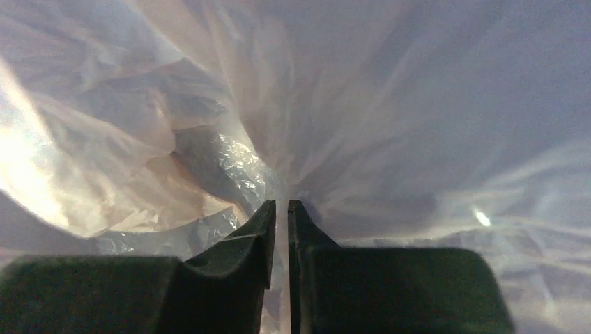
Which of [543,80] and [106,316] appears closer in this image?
[106,316]

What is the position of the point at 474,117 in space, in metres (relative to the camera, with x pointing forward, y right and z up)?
(0.164, 0.098, 0.029)

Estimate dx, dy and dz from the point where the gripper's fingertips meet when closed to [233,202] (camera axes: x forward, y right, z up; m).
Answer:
(0.025, -0.028, -0.001)

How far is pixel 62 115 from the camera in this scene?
171 millimetres

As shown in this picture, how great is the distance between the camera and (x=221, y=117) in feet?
0.543

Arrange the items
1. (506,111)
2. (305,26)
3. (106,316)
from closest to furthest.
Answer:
(106,316) < (305,26) < (506,111)

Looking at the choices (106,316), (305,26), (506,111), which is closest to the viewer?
(106,316)

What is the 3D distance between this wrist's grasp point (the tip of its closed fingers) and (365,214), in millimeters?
52

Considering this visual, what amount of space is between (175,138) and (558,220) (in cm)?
21.7

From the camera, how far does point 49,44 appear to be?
0.157m

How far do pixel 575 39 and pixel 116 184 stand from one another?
0.254 meters

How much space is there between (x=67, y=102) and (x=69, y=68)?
19mm

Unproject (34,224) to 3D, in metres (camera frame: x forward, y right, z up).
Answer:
(0.203, -0.178, -0.037)

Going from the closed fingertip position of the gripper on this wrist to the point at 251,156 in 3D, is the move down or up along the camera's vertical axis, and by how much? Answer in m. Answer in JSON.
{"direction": "up", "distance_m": 0.025}

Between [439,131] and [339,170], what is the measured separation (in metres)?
0.058

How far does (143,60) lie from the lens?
0.153 m

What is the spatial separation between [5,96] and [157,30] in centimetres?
9.4

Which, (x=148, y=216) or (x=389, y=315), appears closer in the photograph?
(x=389, y=315)

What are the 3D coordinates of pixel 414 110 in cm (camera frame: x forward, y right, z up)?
(16.0, 6.3, 3.2)

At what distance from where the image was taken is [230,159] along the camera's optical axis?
169 mm

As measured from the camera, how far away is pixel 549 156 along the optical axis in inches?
6.52

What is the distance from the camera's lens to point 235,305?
6.8 cm

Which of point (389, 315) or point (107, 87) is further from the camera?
point (107, 87)

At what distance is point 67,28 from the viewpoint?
0.509 ft

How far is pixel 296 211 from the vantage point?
0.393ft

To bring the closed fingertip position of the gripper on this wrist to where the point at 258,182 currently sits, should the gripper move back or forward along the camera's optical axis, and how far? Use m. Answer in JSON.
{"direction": "forward", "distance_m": 0.019}

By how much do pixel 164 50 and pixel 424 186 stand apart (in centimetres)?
15.4
